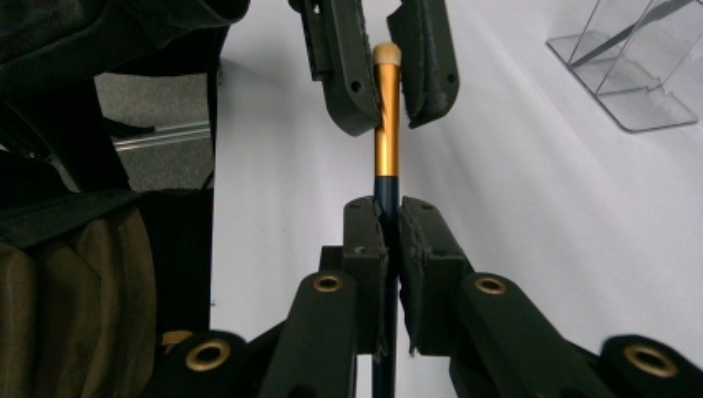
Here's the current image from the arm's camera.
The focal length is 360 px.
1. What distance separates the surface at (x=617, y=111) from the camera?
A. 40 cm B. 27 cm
B.
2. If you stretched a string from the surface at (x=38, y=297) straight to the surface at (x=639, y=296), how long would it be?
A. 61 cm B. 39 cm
B.
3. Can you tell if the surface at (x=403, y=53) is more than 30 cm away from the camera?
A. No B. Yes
A.
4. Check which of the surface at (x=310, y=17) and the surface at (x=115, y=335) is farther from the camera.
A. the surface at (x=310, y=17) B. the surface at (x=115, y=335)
B.
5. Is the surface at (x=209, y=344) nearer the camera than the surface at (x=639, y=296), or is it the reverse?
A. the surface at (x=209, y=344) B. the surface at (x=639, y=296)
A.
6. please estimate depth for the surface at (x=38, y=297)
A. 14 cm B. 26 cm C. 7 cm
B.
